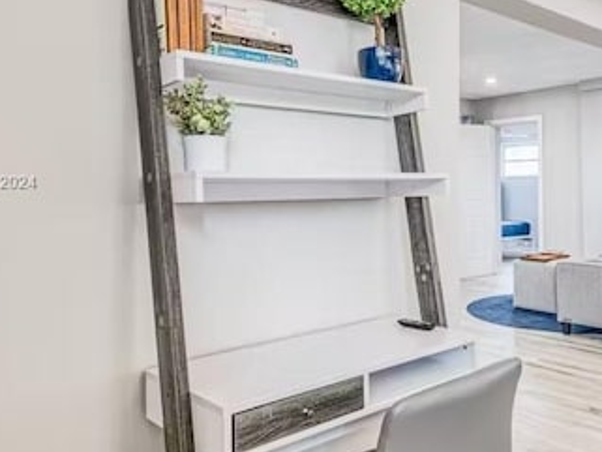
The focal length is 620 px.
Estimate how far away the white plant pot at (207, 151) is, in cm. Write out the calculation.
Endpoints: (183, 153), (227, 153)
Actual size: about 10.7 cm
Apparent size = 227 - 183 = 44 px
Distance = focal length * actual size / apparent size = 620 * 10.7 / 44 = 150.8 cm
